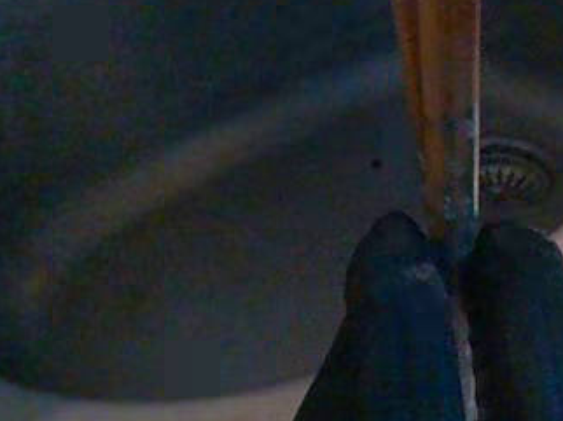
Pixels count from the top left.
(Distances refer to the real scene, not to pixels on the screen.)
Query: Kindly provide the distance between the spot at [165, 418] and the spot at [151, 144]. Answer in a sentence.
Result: It comes to 35.1 centimeters.
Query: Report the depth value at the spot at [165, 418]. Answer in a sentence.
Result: That's 16.4 centimeters.
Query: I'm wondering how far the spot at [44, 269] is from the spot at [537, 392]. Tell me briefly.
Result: Approximately 41.9 centimeters.
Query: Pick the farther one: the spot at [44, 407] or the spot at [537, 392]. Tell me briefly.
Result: Farther: the spot at [44, 407]
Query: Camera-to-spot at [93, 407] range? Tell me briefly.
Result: Estimated at 17.1 centimeters.
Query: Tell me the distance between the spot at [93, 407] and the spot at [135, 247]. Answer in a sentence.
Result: That's roughly 31.3 centimeters.
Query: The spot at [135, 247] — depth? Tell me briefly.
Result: About 47.9 centimeters.
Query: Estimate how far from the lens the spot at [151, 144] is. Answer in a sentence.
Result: The spot at [151, 144] sits about 49.8 centimeters away.
